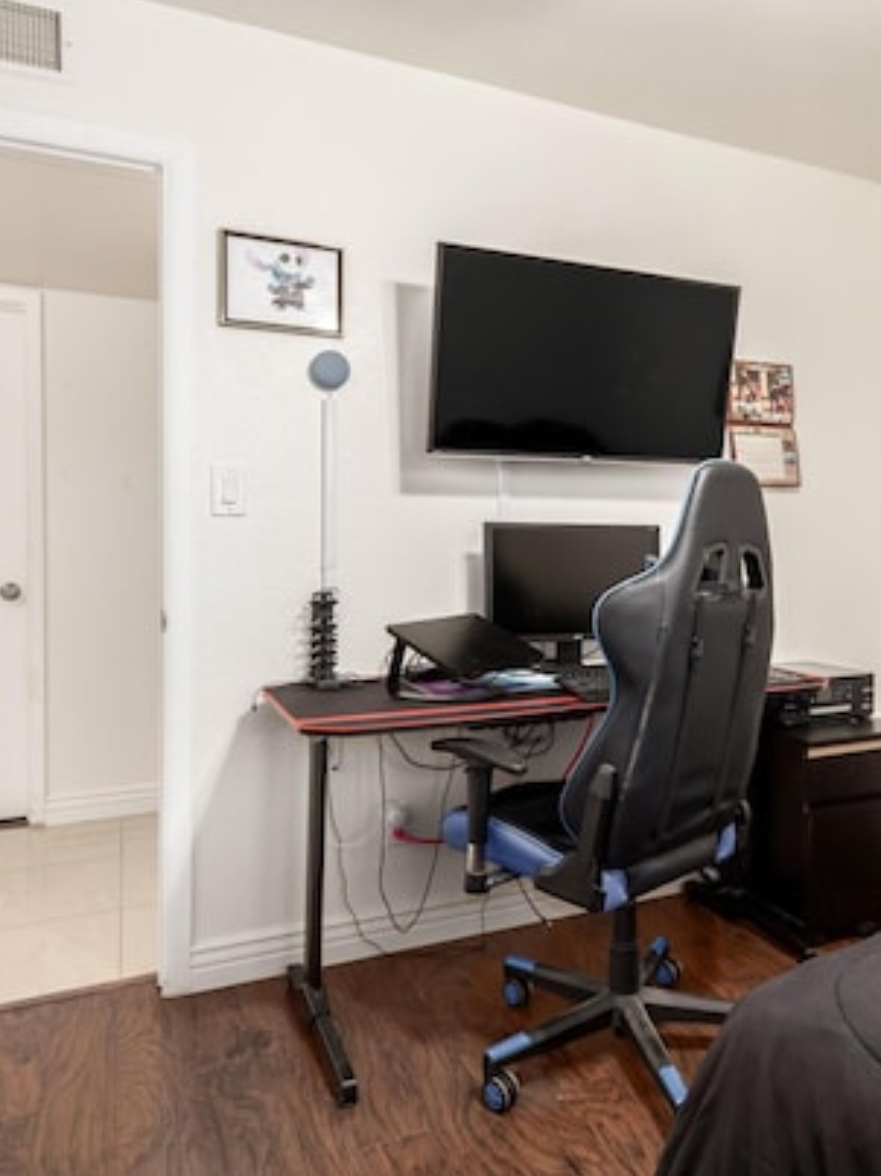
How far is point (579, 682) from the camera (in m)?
2.246
